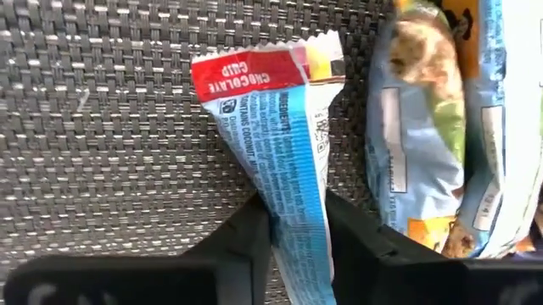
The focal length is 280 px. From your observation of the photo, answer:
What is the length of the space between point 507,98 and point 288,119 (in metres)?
0.063

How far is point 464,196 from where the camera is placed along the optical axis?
3.69 inches

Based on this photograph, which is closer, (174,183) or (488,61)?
(488,61)

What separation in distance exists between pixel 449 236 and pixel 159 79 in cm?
11.4

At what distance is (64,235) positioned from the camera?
10.0cm

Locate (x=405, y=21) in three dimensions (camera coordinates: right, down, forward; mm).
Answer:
(38, -38, 78)

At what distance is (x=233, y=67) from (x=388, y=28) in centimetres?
4.9

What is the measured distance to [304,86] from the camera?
71 millimetres

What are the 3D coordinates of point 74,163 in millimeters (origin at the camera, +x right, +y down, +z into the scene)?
(-66, 3, 90)

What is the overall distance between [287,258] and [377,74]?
6.5cm

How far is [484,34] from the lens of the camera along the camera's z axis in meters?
0.075

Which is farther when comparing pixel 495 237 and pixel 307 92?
pixel 495 237

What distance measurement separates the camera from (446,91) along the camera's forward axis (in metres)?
0.079

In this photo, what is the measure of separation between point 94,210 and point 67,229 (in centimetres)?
1.2

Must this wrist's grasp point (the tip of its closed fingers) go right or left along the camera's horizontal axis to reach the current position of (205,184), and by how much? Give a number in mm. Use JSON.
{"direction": "left", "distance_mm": 36}

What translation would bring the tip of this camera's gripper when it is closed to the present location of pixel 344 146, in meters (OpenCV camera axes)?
(0.018, -0.023, 0.002)

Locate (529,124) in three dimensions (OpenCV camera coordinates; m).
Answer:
(0.075, -0.009, 0.080)

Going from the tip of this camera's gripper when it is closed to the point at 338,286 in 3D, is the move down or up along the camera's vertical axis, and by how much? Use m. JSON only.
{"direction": "down", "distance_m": 0.020}

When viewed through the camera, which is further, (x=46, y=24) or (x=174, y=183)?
(x=174, y=183)

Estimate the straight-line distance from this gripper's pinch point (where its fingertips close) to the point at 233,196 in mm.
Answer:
26

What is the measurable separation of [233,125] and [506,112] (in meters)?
0.078

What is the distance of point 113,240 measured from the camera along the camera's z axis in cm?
10.5

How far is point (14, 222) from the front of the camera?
0.305 feet

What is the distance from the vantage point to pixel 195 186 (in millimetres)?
104

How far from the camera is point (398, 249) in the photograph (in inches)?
2.43
